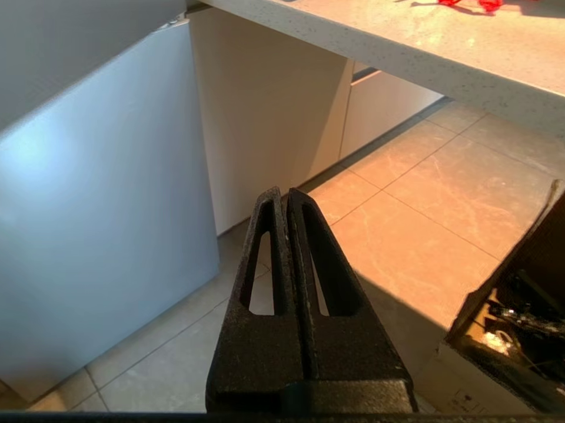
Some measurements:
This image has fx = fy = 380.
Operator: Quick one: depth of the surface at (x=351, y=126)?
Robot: approximately 141.5 centimeters
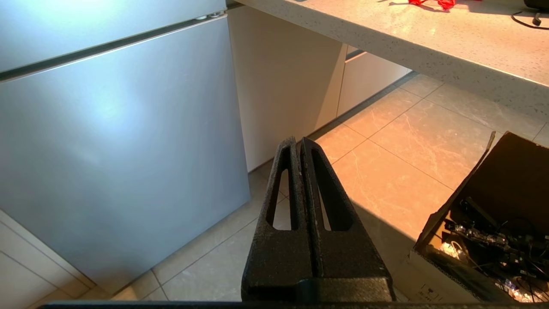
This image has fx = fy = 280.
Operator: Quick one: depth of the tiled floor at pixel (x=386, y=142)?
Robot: approximately 146.2 centimeters
